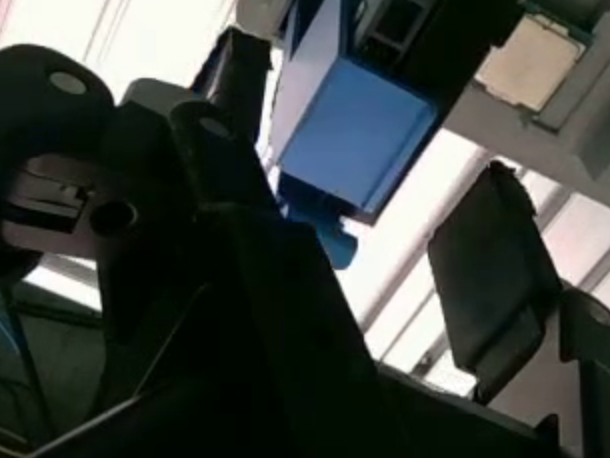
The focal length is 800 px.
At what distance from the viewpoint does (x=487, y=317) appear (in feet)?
0.426

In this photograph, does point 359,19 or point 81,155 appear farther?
point 359,19

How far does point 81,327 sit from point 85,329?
0.035 feet

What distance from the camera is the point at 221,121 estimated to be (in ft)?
0.374

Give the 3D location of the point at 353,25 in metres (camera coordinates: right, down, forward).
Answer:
(0.009, -0.039, 0.151)

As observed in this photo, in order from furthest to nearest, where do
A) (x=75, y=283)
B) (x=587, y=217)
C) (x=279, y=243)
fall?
(x=75, y=283), (x=587, y=217), (x=279, y=243)

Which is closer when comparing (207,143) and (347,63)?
(207,143)

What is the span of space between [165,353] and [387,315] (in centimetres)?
29.5

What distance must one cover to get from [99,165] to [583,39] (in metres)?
0.233

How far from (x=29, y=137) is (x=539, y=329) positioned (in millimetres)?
75

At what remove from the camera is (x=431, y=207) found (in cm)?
34.7

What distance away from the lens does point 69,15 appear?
0.305m

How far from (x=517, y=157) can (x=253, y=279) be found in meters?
0.260

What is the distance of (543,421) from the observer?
10.1 centimetres

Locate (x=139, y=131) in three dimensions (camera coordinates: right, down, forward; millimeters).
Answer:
(-22, -13, 107)

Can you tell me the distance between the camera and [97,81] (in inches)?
4.17

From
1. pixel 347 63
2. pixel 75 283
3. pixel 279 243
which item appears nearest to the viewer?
pixel 279 243

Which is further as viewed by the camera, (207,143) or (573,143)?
(573,143)

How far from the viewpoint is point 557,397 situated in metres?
0.101

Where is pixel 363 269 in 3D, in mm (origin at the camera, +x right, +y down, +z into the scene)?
(27, 18, 367)

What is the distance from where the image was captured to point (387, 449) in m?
0.071

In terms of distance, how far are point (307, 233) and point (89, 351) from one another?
1.472 meters

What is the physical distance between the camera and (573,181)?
328 mm
